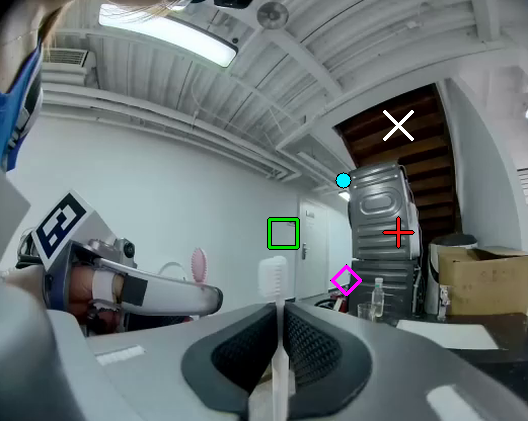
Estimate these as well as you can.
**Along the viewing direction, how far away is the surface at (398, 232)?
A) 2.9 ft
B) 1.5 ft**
A) 2.9 ft

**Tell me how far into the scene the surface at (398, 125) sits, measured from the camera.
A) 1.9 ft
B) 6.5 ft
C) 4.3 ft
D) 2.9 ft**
C) 4.3 ft

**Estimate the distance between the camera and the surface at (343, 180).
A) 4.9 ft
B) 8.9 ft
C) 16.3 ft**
B) 8.9 ft

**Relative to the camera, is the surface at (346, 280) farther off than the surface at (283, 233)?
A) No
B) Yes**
B) Yes

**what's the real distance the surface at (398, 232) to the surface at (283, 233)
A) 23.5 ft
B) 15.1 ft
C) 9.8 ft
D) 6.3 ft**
D) 6.3 ft

